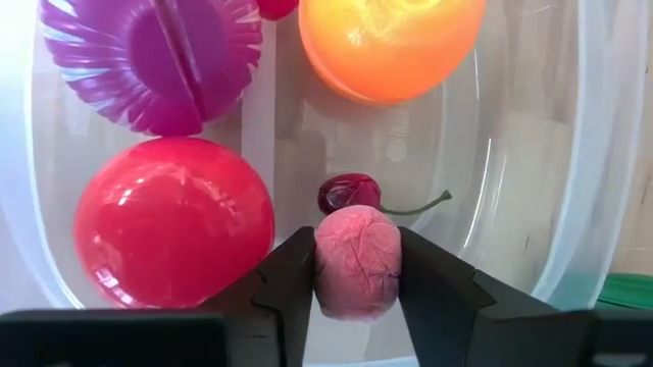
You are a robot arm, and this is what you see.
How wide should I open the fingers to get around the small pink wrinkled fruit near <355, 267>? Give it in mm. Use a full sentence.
The physical width of the small pink wrinkled fruit near <355, 267> comes out to 23 millimeters.
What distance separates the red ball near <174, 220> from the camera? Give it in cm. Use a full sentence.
The z-distance from the camera to the red ball near <174, 220> is 8.4 centimeters.
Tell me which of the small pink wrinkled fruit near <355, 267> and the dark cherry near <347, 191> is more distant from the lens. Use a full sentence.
Of the small pink wrinkled fruit near <355, 267> and the dark cherry near <347, 191>, the one with the larger depth is the dark cherry.
